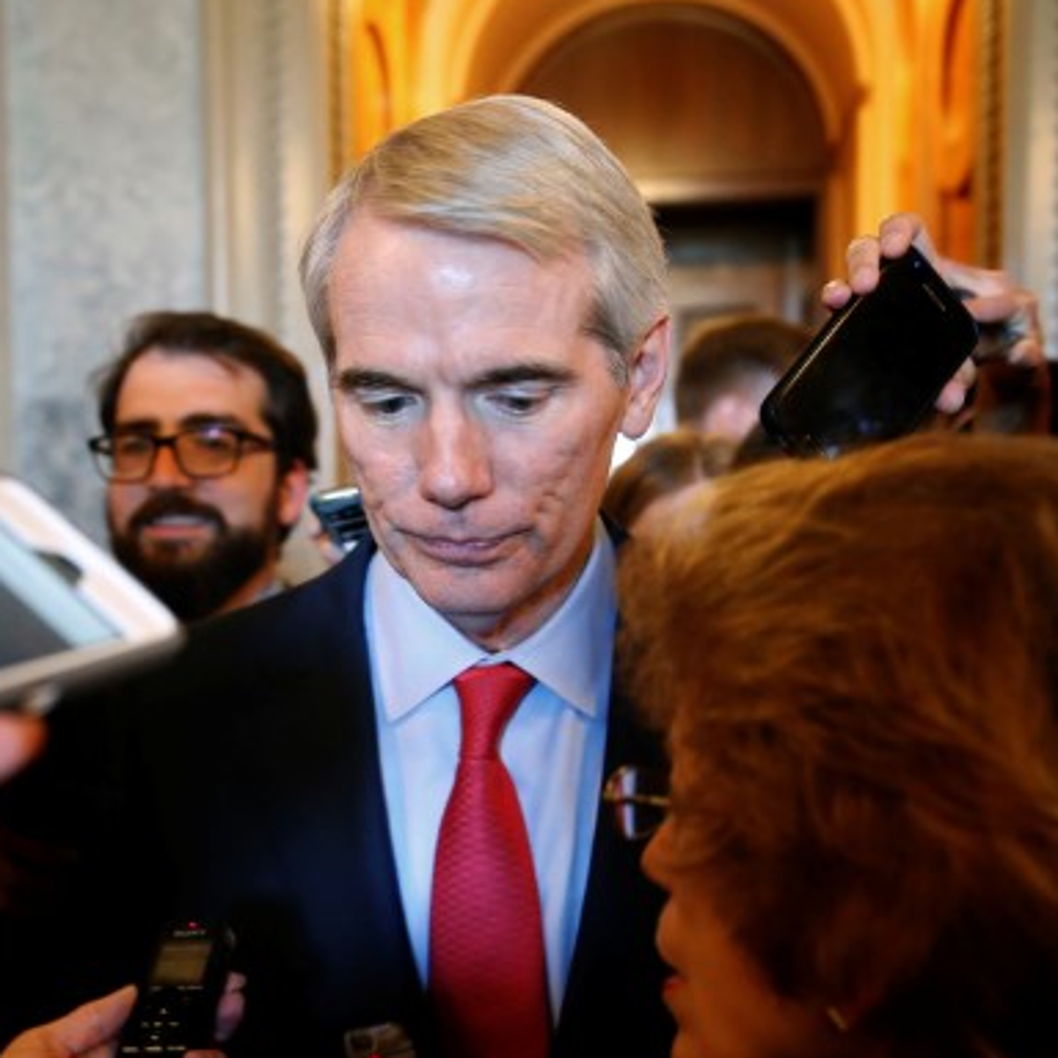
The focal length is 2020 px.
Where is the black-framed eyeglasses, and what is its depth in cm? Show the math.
Pixel: (185, 444)
Edge pixels: (95, 455), (271, 444)
Apparent span = sqrt((271 - 95)^2 + (455 - 444)^2) = 176 px
True span: about 14.0 cm
Depth = focal length * true span / apparent span = 2020 * 14.0 / 176 = 160.7 cm
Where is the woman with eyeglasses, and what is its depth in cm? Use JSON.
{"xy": [996, 905], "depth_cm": 63.1}
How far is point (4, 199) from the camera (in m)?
2.174
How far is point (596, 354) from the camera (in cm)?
97.6
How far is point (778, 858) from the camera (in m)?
0.677
